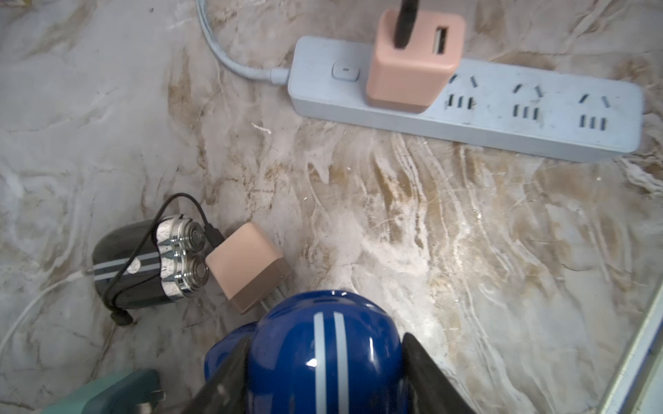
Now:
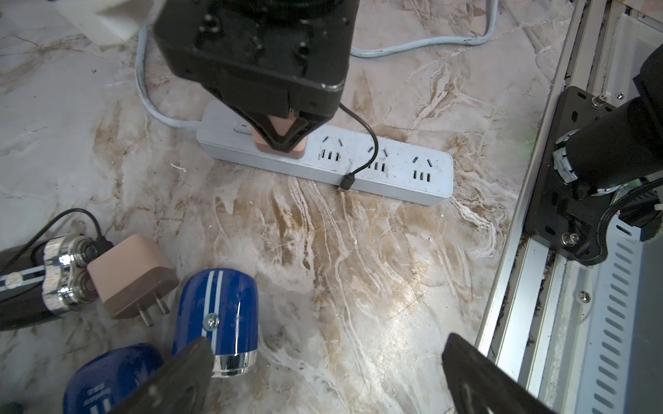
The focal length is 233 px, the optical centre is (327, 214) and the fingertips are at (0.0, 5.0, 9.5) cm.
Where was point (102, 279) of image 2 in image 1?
[223, 273]
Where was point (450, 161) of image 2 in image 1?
[639, 97]
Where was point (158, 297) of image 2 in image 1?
[277, 287]
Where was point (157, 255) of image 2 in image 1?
[271, 245]
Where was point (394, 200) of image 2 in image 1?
[535, 160]
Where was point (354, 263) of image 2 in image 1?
[477, 242]
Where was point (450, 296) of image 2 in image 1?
[602, 283]
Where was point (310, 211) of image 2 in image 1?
[420, 177]
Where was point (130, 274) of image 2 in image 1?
[252, 268]
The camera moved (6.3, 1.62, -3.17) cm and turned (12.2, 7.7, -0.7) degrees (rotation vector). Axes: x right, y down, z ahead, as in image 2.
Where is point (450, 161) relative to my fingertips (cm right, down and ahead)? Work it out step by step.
Same point in image 1: (639, 97)
Lens distortion: small
With the camera's turn undone = (639, 97) rotated by (-12.2, -7.7, 0.7) degrees = (549, 168)
Shift in x = 549 - 450 = 99 px
Pixels from centre = 549 - 327 = 222 px
Depth = (focal length × move right - pixels from centre × move ahead) / shift = (233 × 6.3 - 222 × (-3.17)) / 99 = (1467.9 - (-703.74)) / 99 = 2171.64 / 99 = 21.9 cm
Right of the camera ≈ 11.6 cm
Down from the camera ≈ -4.7 cm
Offset = (right, down, depth) - fingertips = (11.6, -4.7, 21.9) - (0.0, 5.0, 9.5) = (11.6, -9.7, 12.4) cm
If I closed now, would that point be between the fingertips? no
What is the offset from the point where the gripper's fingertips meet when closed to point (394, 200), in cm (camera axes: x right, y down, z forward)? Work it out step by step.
Same point in image 1: (535, 160)
Lens distortion: small
With the camera's turn undone = (535, 160) rotated by (-12.2, -7.7, 0.7) degrees = (481, 215)
Shift in x = 481 - 394 = 87 px
Pixels from centre = 481 - 327 = 154 px
Depth = (focal length × move right - pixels from centre × move ahead) / shift = (233 × 6.3 - 154 × (-3.17)) / 87 = (1467.9 - (-488.18)) / 87 = 1956.08 / 87 = 22.5 cm
Right of the camera = (x - centre x) × depth / focal length = (394 - 327) × 22.5 / 233 = 6.5 cm
Down from the camera = (y - centre y) × depth / focal length = (200 - 214) × 22.5 / 233 = -1.4 cm
Offset = (right, down, depth) - fingertips = (6.5, -1.4, 22.5) - (0.0, 5.0, 9.5) = (6.5, -6.4, 13.0) cm
If I closed now, would that point be between the fingertips? no
